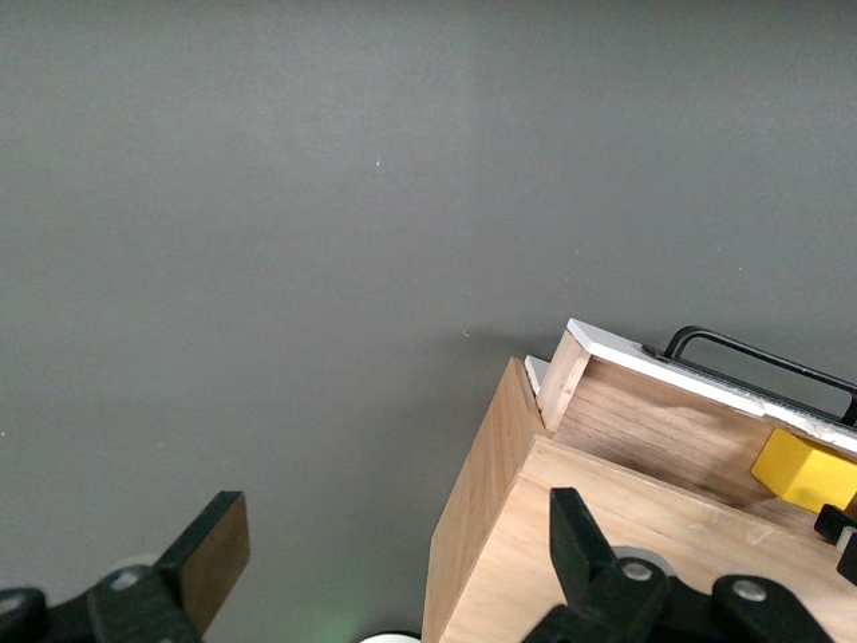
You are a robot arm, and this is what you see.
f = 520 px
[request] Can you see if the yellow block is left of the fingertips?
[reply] No.
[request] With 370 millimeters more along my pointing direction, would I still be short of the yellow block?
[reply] No.
